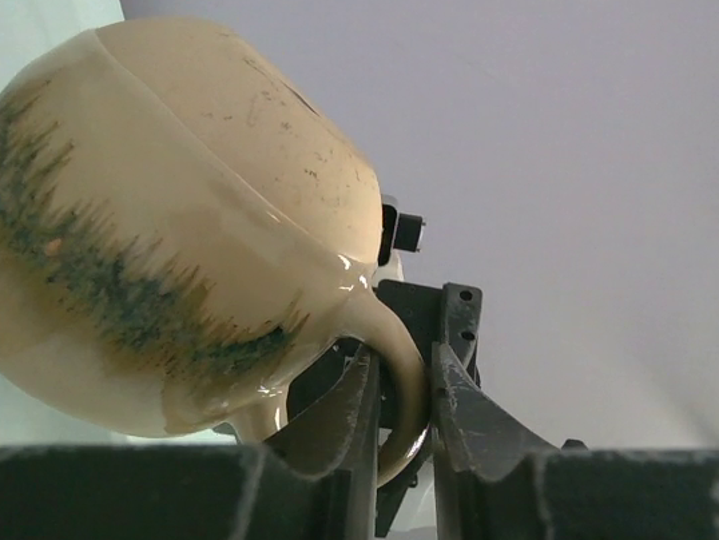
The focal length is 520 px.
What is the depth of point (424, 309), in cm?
30.5
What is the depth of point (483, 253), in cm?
72.9
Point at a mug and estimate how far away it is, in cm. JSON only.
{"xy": [183, 217], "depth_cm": 9.6}
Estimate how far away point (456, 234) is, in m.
0.71
